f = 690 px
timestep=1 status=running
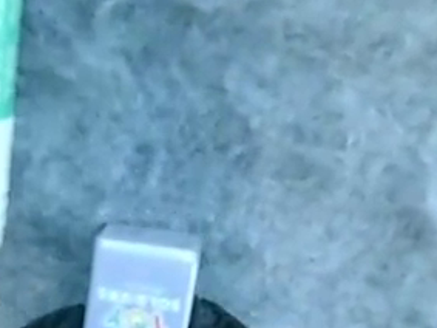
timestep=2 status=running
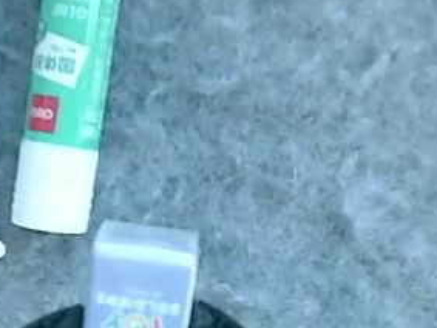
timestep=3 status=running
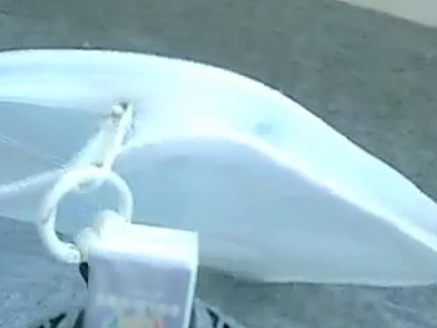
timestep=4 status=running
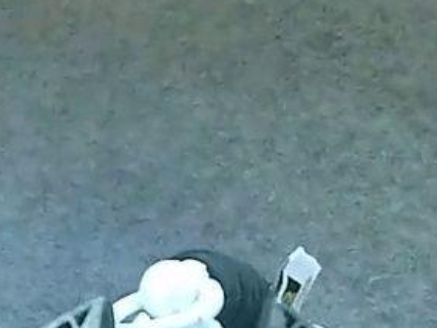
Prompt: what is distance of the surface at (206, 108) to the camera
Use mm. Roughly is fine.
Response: Close to 409mm.

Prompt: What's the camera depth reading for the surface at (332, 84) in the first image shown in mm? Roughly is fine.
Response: Roughly 110mm.

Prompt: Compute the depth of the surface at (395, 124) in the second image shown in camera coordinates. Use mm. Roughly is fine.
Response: Close to 188mm.

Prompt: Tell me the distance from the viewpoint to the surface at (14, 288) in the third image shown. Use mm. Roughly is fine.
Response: Depth: 380mm.

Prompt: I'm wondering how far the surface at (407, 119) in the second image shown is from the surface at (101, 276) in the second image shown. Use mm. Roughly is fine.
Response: Somewhere around 111mm.

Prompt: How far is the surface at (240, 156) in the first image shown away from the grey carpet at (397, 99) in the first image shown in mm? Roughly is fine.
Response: The distance is about 26mm.

